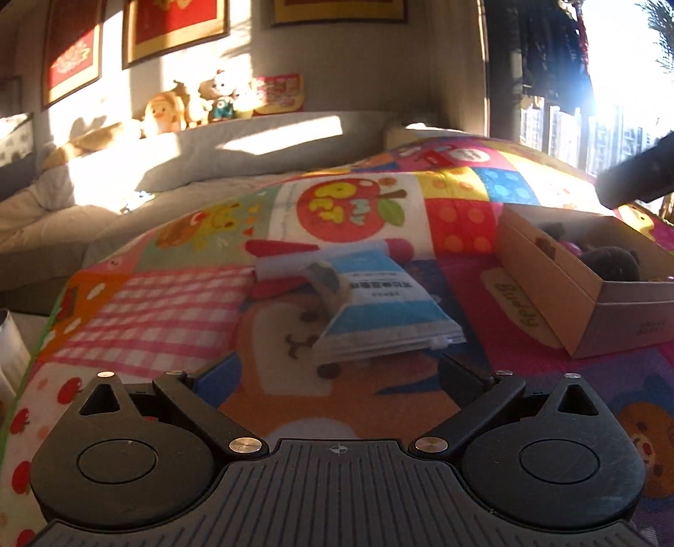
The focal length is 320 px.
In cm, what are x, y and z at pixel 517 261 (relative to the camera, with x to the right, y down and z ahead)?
(18.6, -1.7, 28.9)

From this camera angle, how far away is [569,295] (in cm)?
19.7

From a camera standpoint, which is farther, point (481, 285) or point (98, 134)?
point (98, 134)

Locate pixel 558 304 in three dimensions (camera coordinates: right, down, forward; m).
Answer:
(0.181, 0.022, 0.213)

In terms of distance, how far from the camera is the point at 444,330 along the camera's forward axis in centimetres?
20.0

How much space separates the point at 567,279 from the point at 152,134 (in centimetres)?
175.4

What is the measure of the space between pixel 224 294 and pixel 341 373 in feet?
0.48

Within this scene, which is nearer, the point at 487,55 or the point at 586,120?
the point at 487,55

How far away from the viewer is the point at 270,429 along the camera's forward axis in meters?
0.16

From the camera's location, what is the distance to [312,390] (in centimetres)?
18.9

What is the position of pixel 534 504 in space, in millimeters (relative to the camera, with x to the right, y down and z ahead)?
(35, 41, 37)

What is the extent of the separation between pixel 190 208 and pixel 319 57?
3.247 feet

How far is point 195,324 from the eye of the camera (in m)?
0.25

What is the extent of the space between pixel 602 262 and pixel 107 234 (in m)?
1.20

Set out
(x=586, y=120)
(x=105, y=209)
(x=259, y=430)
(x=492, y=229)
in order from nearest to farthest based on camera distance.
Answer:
(x=259, y=430)
(x=492, y=229)
(x=105, y=209)
(x=586, y=120)

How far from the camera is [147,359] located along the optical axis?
20.6cm

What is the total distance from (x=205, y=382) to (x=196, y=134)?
148.5 centimetres

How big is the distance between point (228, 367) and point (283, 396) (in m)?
0.08

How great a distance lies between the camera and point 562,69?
3.976ft

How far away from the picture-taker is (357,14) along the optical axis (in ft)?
3.75

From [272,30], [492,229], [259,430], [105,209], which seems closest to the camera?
[259,430]

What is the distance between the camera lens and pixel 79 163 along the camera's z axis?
125.9cm

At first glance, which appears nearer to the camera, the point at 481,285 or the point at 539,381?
the point at 539,381
